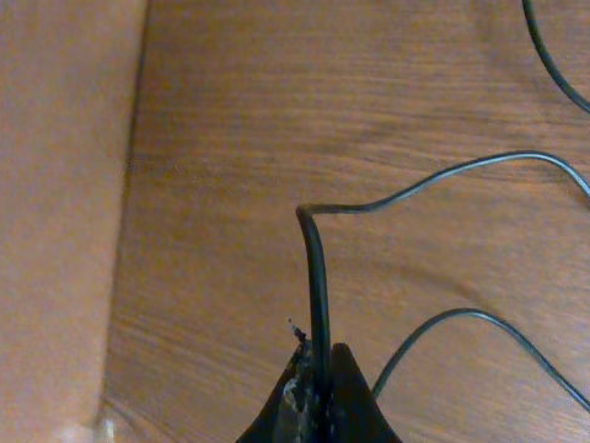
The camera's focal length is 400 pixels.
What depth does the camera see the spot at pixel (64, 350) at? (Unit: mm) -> ~234 millimeters.
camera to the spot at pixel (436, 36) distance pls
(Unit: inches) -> ~7.8 inches.
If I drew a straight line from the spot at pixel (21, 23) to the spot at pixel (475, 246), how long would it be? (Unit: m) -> ~0.242 meters.
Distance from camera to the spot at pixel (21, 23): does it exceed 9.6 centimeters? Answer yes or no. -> Yes.
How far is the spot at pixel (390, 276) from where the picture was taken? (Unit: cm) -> ~20.4 centimeters.
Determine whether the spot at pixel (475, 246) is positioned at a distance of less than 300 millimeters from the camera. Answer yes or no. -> Yes.
